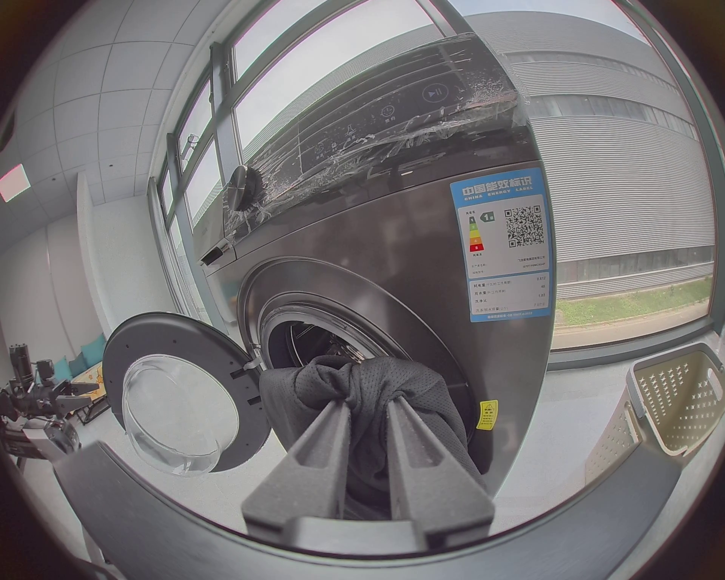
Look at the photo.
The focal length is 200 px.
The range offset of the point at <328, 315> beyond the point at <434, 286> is 75 mm.
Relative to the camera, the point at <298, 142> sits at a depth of 161 mm.
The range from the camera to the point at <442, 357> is 178 mm.
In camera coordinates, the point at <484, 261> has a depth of 130 mm.
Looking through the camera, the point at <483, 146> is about 100 mm away.
